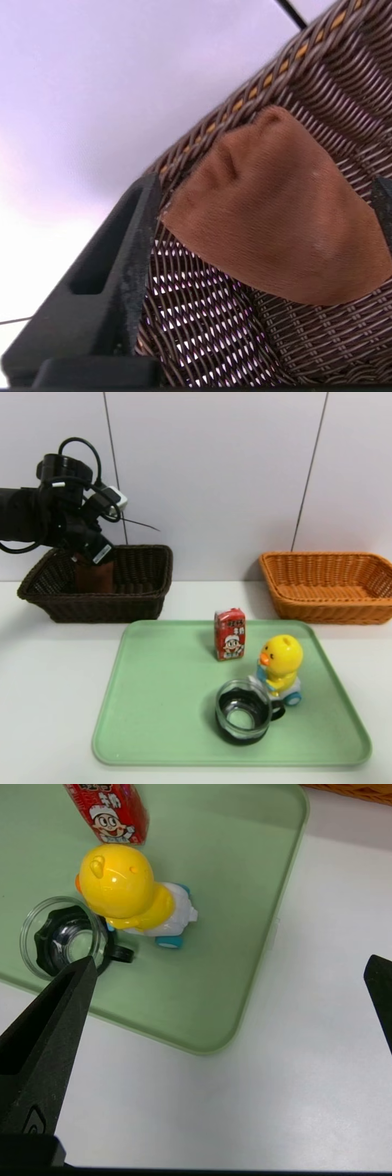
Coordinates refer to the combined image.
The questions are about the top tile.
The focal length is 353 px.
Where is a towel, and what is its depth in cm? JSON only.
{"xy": [274, 229], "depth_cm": 16.0}
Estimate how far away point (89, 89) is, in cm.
18.7
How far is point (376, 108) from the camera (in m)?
0.212
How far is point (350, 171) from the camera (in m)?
0.245
